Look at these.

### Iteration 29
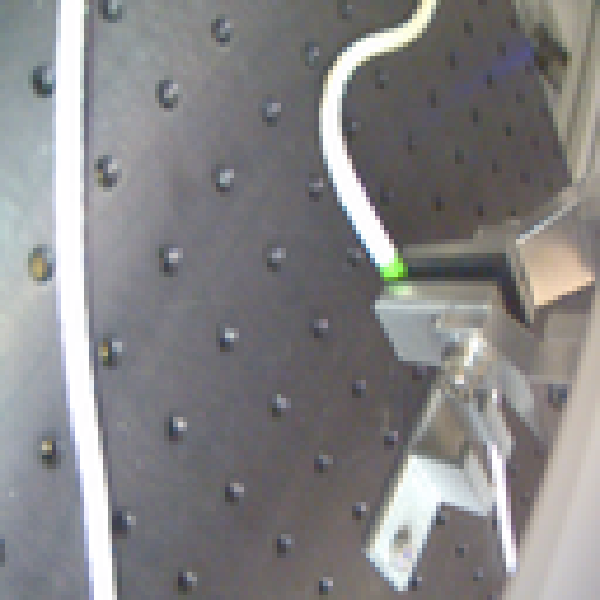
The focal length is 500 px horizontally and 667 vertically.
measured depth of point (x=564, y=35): 80 cm

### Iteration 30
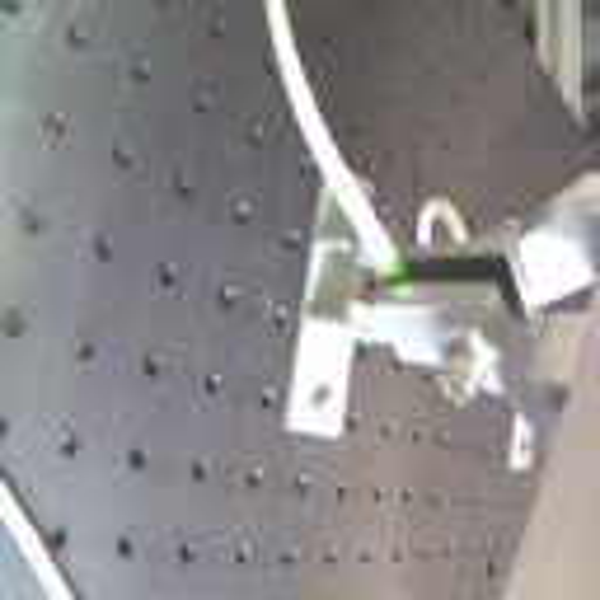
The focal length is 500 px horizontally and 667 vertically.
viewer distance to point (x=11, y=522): 13 cm
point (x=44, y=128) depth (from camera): 14 cm
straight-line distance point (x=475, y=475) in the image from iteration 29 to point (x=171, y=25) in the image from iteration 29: 15 cm
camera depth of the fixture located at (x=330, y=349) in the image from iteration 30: 21 cm
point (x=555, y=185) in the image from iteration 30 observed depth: 36 cm
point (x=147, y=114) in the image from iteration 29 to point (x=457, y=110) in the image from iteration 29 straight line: 15 cm
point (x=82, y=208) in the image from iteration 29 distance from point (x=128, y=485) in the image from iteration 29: 6 cm
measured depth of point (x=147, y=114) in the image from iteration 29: 13 cm
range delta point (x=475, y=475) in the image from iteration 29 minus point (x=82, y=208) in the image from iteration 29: 6 cm
